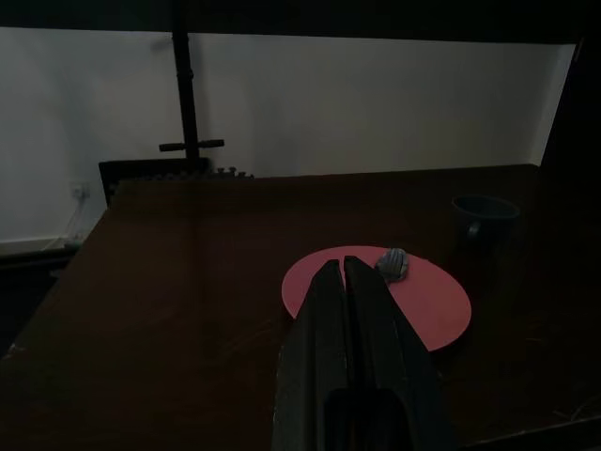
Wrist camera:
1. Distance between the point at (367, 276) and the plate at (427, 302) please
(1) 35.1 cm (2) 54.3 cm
1
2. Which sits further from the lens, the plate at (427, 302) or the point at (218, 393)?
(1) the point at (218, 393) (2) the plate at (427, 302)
2
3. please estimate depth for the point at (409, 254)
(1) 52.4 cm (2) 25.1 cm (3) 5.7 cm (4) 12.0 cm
1
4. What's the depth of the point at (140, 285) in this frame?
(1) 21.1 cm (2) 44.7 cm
2
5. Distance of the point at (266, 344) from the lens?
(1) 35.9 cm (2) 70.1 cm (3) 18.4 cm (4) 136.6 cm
1
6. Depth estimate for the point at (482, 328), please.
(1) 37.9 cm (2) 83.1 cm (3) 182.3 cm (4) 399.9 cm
1
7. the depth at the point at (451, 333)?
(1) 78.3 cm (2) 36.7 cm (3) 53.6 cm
2
